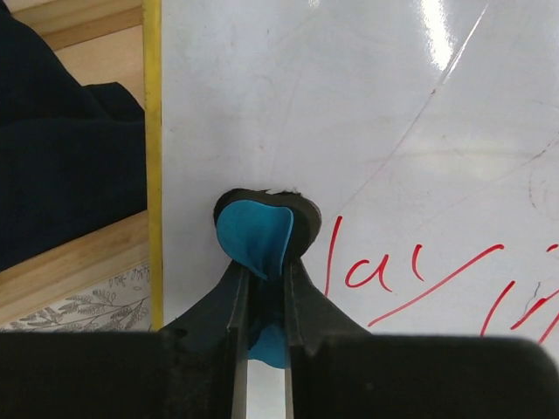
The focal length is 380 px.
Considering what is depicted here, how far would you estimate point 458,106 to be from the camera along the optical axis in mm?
115

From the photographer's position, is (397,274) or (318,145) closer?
(318,145)

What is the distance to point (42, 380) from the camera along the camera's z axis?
3.1 centimetres

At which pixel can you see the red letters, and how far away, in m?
(417,265), 0.147 m

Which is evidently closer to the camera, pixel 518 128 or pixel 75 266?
pixel 518 128

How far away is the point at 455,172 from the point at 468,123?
0.056ft

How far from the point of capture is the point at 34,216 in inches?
8.85

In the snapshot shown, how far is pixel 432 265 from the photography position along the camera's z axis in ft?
0.48

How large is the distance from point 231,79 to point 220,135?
1.8cm

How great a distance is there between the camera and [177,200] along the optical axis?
134mm

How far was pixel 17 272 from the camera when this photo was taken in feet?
0.71

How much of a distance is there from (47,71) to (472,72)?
0.877ft

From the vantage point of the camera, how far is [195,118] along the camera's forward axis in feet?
0.38

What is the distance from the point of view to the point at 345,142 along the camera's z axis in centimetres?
12.2

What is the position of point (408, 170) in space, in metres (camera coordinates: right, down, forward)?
(0.044, -0.013, 0.128)

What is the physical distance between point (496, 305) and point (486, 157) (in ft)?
0.20

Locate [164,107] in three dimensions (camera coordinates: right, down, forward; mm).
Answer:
(-35, -31, 115)

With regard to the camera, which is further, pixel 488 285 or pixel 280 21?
pixel 488 285

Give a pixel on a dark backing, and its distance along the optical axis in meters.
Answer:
[306, 222], 0.123 meters
